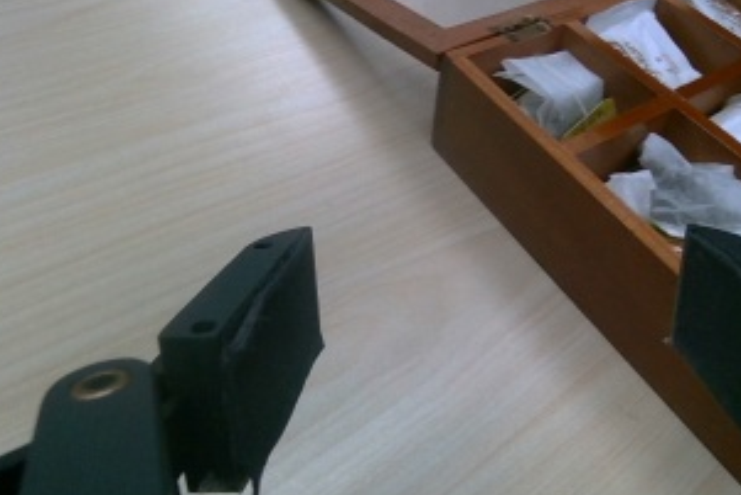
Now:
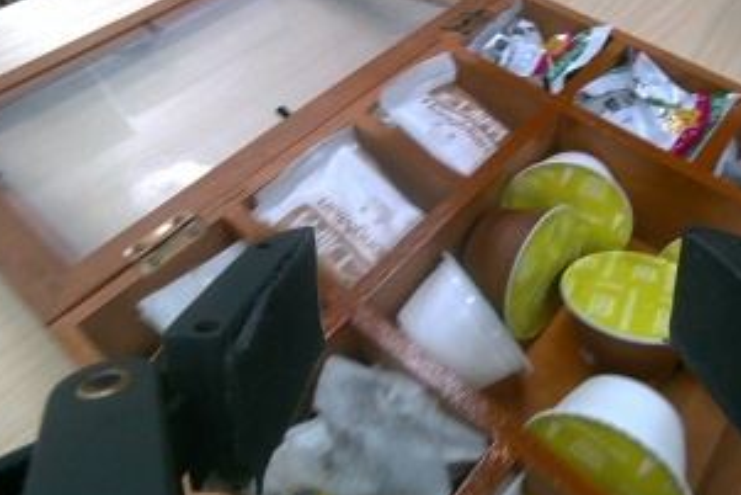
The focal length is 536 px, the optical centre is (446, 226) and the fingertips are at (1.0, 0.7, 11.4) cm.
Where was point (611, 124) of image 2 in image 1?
out of view
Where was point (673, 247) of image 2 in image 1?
out of view
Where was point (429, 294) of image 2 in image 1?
[727, 116]
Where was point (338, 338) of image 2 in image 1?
[657, 123]
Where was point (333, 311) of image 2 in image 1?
[661, 99]
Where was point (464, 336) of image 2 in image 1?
out of view
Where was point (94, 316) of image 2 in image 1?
[476, 56]
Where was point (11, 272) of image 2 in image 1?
[395, 22]
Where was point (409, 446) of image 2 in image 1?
[732, 191]
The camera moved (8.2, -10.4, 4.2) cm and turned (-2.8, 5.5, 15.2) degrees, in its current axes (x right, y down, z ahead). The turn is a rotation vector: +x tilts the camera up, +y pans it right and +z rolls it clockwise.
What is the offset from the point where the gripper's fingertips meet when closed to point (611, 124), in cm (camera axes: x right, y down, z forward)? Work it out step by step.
Match in image 1: out of view, so can't triangulate
Depth by eye ~ 22.4 cm
Right of the camera = (x - centre x) * depth / focal length = (611 - 446) * 22.4 / 536 = 6.9 cm
Down from the camera = (y - centre y) * depth / focal length = (124 - 226) * 22.4 / 536 = -4.3 cm
From the fingertips = (right, down, depth) - fingertips = (6.9, -4.3, 22.4) - (1.0, 0.7, 11.4) = (5.9, -5.0, 11.0) cm
Between the fingers? no
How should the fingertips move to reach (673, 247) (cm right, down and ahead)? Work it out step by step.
Match in image 1: out of view, so can't triangulate
Depth by eye ~ 20.9 cm
Right of the camera = (x - centre x) * depth / focal length = (673 - 446) * 20.9 / 536 = 8.9 cm
Down from the camera = (y - centre y) * depth / focal length = (247 - 226) * 20.9 / 536 = 0.8 cm
From the fingertips = (right, down, depth) - fingertips = (8.9, 0.8, 20.9) - (1.0, 0.7, 11.4) = (7.9, 0.1, 9.5) cm
Between the fingers? no
